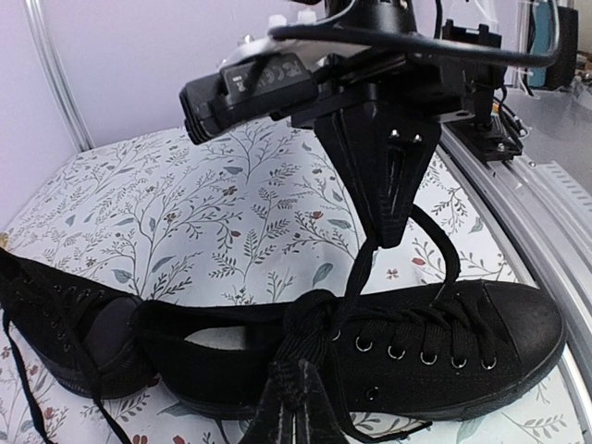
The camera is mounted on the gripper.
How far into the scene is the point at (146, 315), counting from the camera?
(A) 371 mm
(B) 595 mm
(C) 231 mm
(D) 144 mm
D
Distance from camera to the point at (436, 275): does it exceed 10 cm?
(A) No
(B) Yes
B
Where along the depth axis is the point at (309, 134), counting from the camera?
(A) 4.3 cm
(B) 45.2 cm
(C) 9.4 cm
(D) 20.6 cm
B
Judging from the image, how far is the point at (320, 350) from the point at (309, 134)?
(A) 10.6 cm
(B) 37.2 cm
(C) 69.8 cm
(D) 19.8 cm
B
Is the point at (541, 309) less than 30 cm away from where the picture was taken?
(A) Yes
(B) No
A
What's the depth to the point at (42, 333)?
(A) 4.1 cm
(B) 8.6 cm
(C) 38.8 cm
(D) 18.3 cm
D
